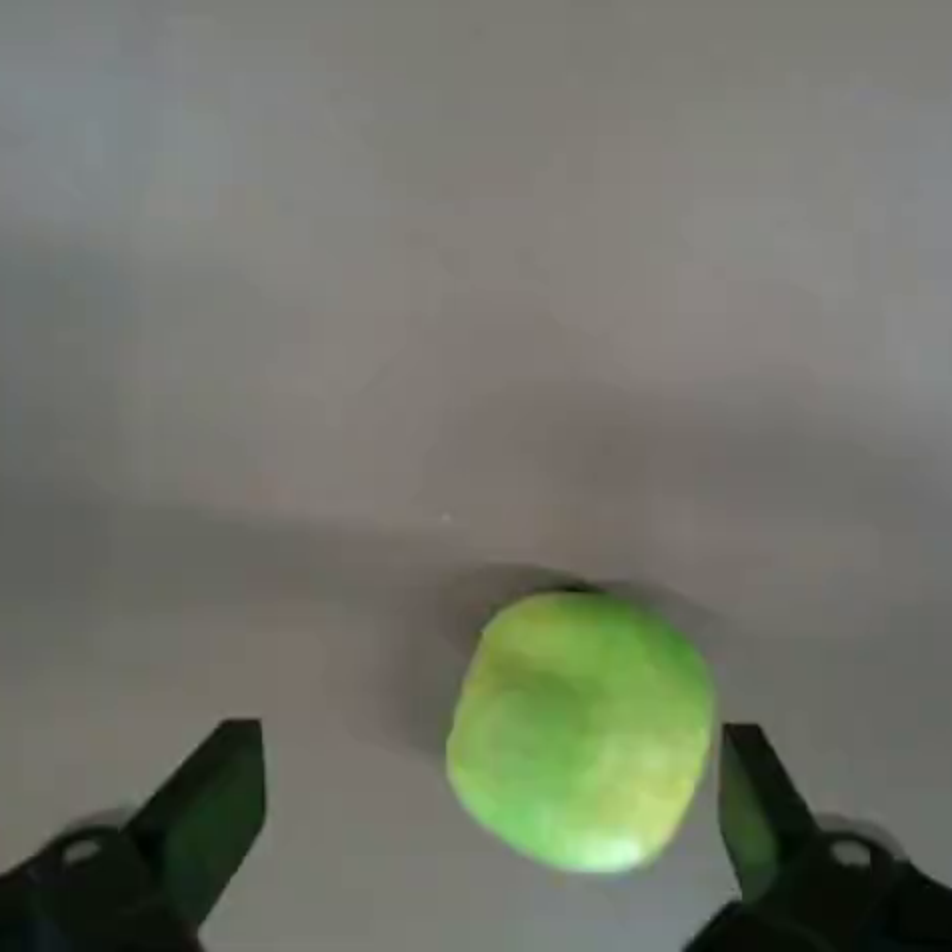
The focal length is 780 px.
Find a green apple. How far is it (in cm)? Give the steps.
Location: (581, 737)
Endpoints: (539, 859), (624, 602)
Size in pixels = √((624 − 539)² + (859 − 602)²) = 271 px
Real size ≈ 7.5 cm
Distance = focal length × real size / size in pixels = 780 × 7.5 / 271 = 21.6 cm
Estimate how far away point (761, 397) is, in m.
0.255
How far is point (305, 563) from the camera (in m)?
0.260
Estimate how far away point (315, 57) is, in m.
0.223
